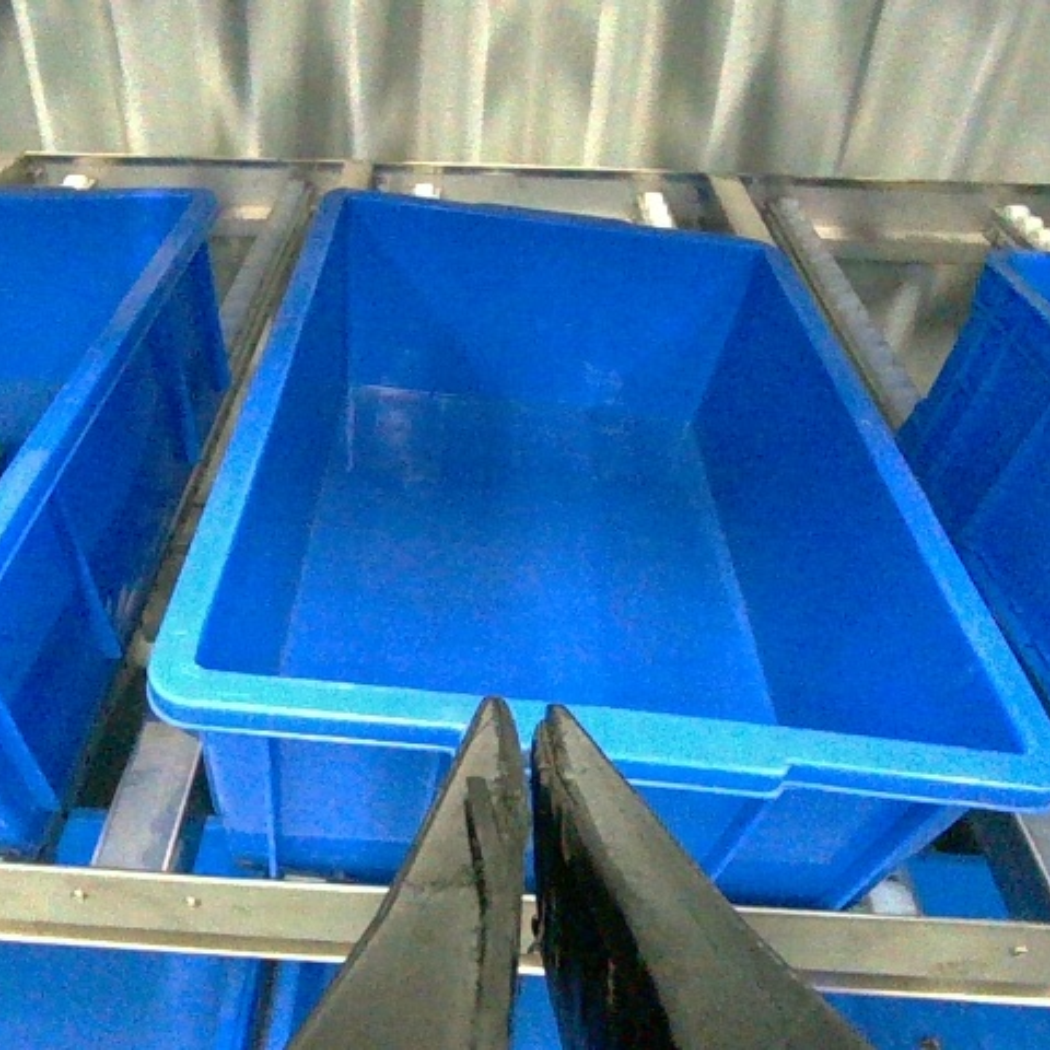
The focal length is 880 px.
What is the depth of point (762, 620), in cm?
57.1
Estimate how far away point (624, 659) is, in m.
0.555
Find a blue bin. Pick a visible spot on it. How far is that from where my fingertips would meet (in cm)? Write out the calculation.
Where the fingertips would meet: pixel (515, 721), depth ≈ 10.2 cm
Blue bin: pixel (554, 460), depth ≈ 71.3 cm
Forward = object depth − fingertip depth = 71.3 − 10.2 = 61.1 cm
Right of the fingertips ≈ 8.5 cm
Down from the fingertips ≈ -8.4 cm
Total distance = √(forward² + right² + down²) = √(61.1² + 8.5² + (-8.4)²) = 62.3 cm
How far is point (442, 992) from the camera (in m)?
0.060
